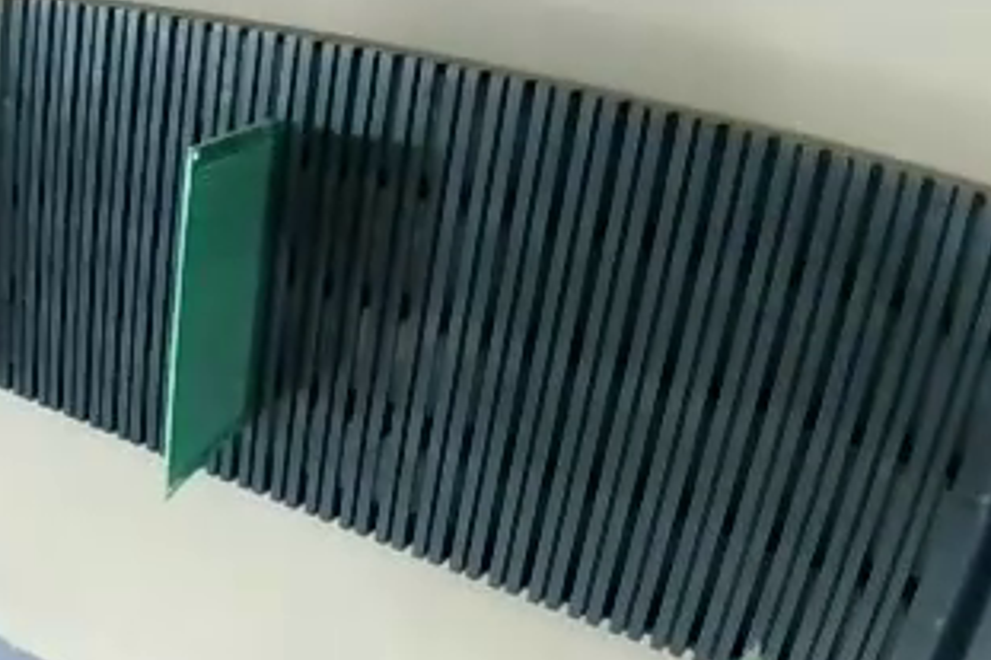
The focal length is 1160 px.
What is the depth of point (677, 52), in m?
0.353
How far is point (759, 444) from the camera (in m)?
0.352
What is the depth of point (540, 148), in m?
0.362
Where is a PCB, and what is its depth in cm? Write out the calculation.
Location: (221, 304)
Opposite edges: (199, 470), (237, 131)
Size in pixels = √((237 - 199)² + (470 - 131)²) = 341 px
Real size ≈ 12.2 cm
Depth = focal length × real size / size in pixels = 1160 × 12.2 / 341 = 41.5 cm
